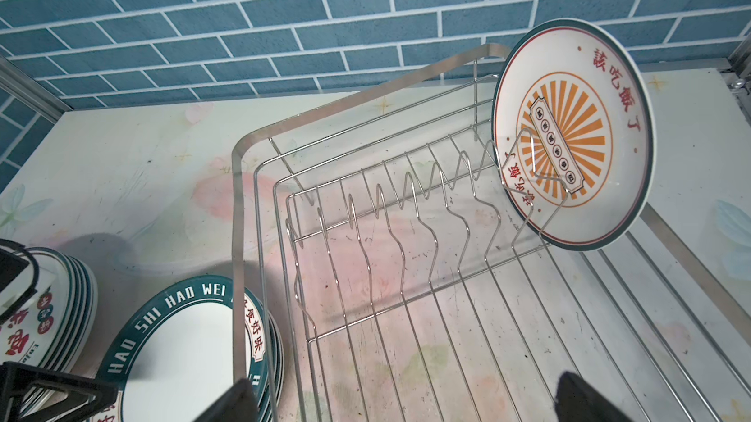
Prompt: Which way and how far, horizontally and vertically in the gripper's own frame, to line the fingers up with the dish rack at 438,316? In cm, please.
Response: right 4.0 centimeters, down 14.0 centimeters

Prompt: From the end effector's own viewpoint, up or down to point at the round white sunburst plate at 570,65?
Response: up

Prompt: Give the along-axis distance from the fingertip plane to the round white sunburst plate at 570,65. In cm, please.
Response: 19.6 centimeters

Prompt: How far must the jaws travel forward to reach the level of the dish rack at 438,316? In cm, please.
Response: 17.7 centimeters

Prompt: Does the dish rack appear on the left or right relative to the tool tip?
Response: right

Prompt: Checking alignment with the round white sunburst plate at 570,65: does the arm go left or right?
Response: right

